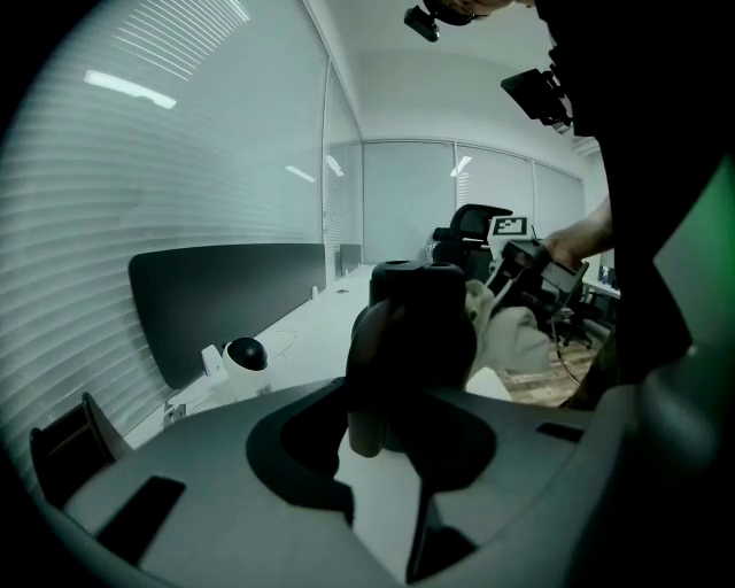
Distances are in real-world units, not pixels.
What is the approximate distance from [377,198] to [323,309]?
1.862m

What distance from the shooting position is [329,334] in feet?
1.542

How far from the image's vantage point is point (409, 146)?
178.0 cm

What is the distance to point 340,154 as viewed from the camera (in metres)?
1.088

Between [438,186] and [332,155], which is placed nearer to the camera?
[332,155]

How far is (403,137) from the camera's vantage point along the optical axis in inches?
68.15

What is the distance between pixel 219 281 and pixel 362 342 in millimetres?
387

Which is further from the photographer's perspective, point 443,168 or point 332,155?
point 443,168

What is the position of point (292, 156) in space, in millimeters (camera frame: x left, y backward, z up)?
(307, -569, 562)

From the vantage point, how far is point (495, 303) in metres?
0.179

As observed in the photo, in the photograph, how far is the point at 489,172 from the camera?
1729 millimetres

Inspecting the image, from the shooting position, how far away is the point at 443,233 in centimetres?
194.8

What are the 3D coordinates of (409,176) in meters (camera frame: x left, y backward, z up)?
(-0.527, -1.890, 1.466)

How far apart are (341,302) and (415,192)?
190.1 centimetres

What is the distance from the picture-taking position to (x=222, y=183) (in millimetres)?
311

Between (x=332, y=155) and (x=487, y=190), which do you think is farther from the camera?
(x=487, y=190)

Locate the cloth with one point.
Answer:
(513,335)

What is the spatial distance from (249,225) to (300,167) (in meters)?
0.418
